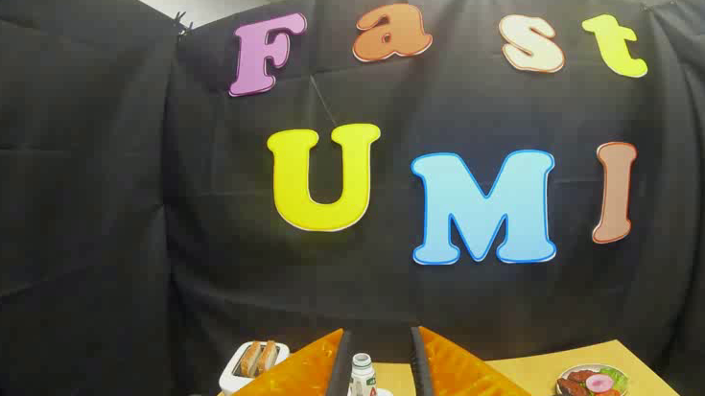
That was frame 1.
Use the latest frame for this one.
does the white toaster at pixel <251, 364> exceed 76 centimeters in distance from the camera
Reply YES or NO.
NO.
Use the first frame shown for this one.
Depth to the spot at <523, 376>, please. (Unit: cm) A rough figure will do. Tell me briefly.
59 centimeters from the camera.
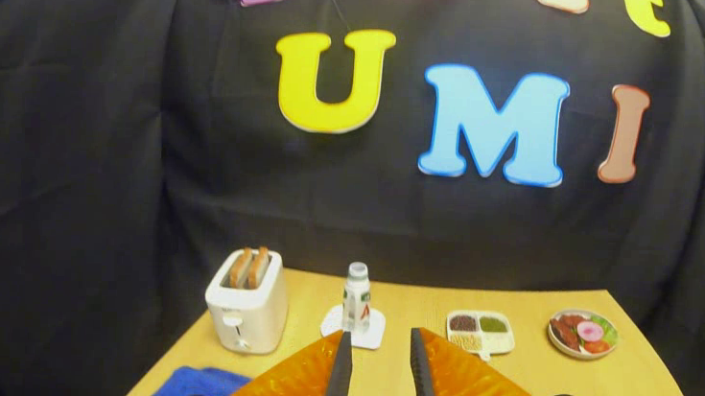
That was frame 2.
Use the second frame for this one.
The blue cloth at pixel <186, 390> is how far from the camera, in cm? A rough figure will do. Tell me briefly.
Around 36 centimeters.
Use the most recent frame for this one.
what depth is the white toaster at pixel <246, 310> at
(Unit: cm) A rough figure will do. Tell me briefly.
Depth: 46 centimeters.
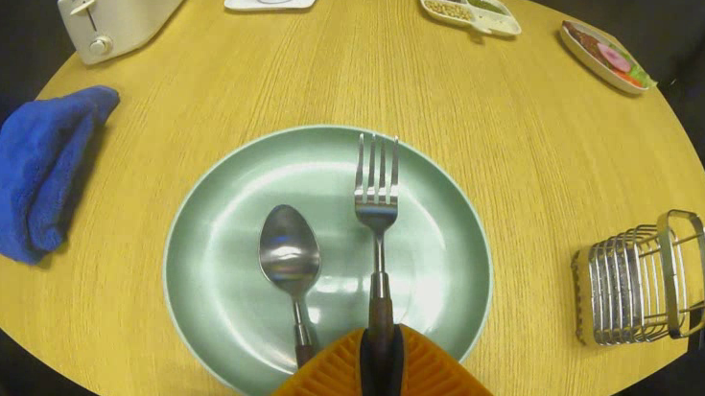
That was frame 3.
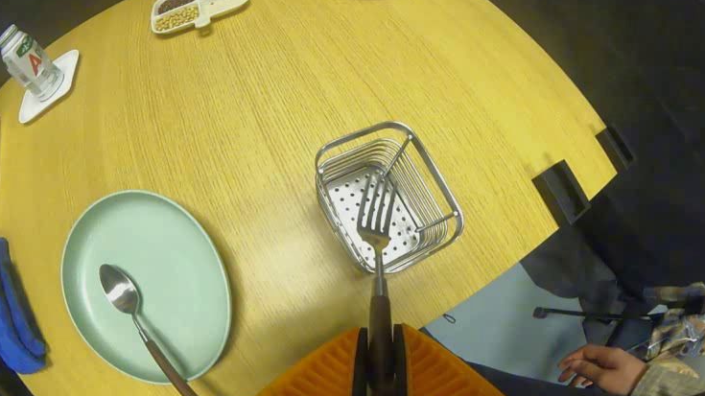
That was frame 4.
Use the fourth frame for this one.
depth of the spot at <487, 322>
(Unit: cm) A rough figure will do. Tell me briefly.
Maybe 121 centimeters.
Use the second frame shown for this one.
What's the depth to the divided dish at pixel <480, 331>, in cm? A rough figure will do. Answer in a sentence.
It's about 59 centimeters away.
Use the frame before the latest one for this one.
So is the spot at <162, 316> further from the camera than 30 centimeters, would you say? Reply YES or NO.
NO.
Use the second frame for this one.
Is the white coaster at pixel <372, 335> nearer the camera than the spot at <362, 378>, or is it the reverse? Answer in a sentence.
That would be the spot at <362, 378>.
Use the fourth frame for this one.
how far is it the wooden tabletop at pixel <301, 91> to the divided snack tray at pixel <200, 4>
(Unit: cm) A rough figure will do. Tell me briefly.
About 29 centimeters.
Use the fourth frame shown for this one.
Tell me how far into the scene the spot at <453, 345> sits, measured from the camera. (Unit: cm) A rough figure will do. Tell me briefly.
Close to 116 centimeters.
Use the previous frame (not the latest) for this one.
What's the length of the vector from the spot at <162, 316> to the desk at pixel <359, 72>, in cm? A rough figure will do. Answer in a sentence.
That's roughly 30 centimeters.
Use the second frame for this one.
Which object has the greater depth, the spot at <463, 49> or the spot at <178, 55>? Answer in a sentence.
The spot at <178, 55> is further.
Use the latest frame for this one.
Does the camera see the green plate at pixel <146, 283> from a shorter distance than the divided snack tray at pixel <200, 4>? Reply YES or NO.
YES.
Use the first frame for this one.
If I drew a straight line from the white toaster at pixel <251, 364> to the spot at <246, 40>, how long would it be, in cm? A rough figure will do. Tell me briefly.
About 102 centimeters apart.
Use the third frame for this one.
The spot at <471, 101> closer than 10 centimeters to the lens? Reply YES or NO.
NO.
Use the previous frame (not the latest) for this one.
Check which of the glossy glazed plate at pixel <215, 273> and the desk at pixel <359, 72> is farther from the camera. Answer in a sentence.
The desk is further.
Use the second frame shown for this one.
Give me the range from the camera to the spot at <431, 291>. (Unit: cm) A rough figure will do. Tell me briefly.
Looks like 78 centimeters.
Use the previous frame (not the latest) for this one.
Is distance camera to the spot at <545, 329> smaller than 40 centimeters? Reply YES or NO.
YES.
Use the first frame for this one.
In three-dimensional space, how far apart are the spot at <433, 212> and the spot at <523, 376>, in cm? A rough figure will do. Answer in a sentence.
I get 58 centimeters.
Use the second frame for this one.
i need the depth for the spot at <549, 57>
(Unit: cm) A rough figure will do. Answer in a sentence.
Its depth is about 55 centimeters.
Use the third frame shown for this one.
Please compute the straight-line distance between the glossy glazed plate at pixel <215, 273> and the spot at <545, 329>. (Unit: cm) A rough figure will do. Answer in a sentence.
My estimate is 24 centimeters.
